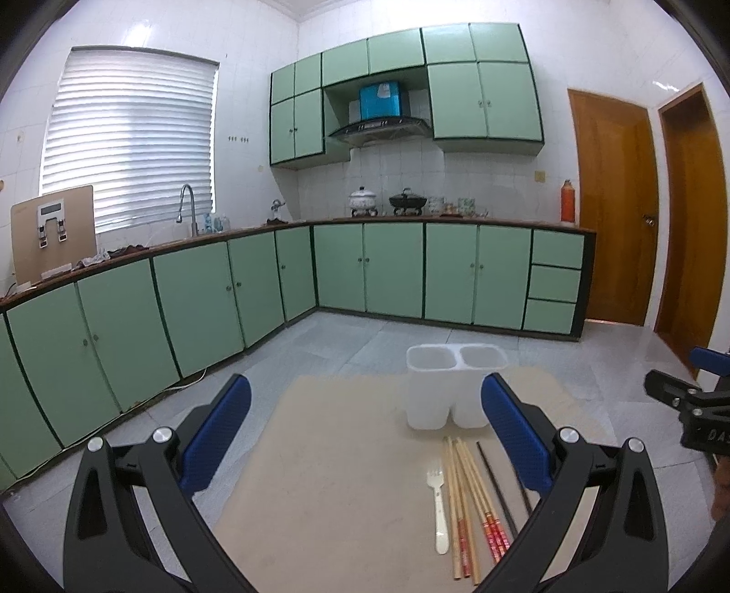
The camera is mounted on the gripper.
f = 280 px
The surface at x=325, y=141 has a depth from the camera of 6.8 feet.
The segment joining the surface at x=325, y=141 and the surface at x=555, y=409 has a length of 7.8 feet.
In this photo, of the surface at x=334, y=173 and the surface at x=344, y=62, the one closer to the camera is the surface at x=344, y=62.
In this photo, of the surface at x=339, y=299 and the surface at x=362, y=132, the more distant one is the surface at x=339, y=299.
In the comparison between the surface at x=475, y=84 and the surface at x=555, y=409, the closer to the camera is the surface at x=555, y=409.
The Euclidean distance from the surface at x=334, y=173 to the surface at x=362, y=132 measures 2.4 feet.
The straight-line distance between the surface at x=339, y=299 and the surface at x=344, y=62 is 6.9 feet.
